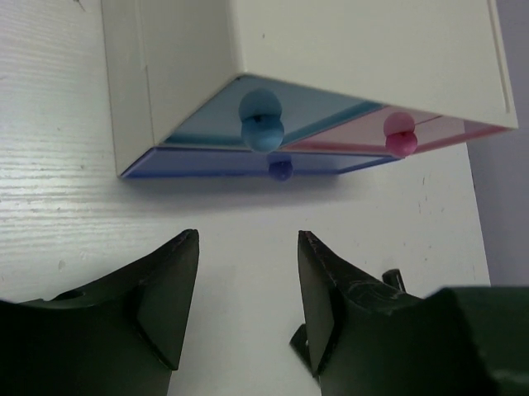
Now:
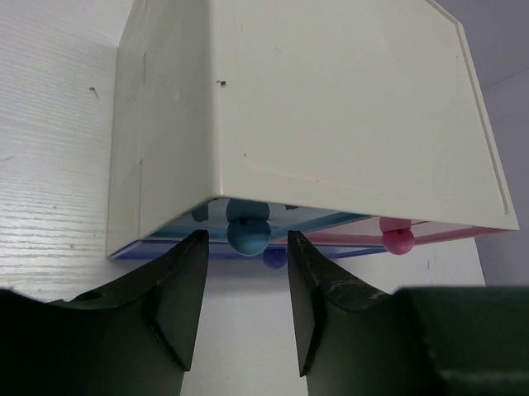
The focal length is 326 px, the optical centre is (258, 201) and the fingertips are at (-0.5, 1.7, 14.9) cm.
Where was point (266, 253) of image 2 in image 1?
[272, 167]
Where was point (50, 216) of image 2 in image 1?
[55, 138]
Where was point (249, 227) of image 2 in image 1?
[264, 124]
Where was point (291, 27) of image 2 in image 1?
out of view
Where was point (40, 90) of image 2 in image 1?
[21, 1]
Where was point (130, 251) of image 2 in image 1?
[142, 165]
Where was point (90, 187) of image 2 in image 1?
[91, 107]
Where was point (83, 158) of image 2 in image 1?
[79, 77]
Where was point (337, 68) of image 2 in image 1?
out of view
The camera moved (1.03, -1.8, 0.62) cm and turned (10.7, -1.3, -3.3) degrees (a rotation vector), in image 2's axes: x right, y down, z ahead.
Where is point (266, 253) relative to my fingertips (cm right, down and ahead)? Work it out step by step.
Match in image 1: (272, 167)
Lens distortion: small
Without the rotation = (272, 167) rotated by (-10.7, 1.3, 3.3) degrees = (280, 229)
Disparity in y = 229 - 253 = -24 px
Pixels from centre = 229 - 201 = 28 px
Depth = (focal length · move down - pixels from centre · move ahead) / disparity = (326 · (-1.8) - 28 · 0.62) / (-24) = (-586.8 - 17.36) / (-24) = -604.16 / (-24) = 25.2 cm
Right of the camera = (x - centre x) · depth / focal length = (266 - 258) · 25.2 / 326 = 0.6 cm
Down from the camera = (y - centre y) · depth / focal length = (253 - 201) · 25.2 / 326 = 4.0 cm
Offset = (right, down, depth) - fingertips = (0.6, 4.0, 25.2) - (-0.5, 1.7, 14.9) = (1.1, 2.3, 10.3) cm
Between the fingers? no
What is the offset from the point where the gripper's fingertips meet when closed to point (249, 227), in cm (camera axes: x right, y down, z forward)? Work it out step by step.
Match in image 1: (264, 124)
Lens distortion: small
Without the rotation = (264, 124) rotated by (-10.7, 1.3, 3.3) degrees = (274, 187)
Disparity in y = 187 - 227 = -40 px
Pixels from centre = 187 - 201 = -14 px
Depth = (focal length · move down - pixels from centre · move ahead) / disparity = (326 · (-1.8) - (-14) · 0.62) / (-40) = (-586.8 - (-8.68)) / (-40) = -578.12 / (-40) = 14.5 cm
Right of the camera = (x - centre x) · depth / focal length = (249 - 258) · 14.5 / 326 = -0.4 cm
Down from the camera = (y - centre y) · depth / focal length = (227 - 201) · 14.5 / 326 = 1.2 cm
Offset = (right, down, depth) - fingertips = (-0.4, 1.2, 14.5) - (-0.5, 1.7, 14.9) = (0.1, -0.5, -0.4) cm
Between the fingers? yes
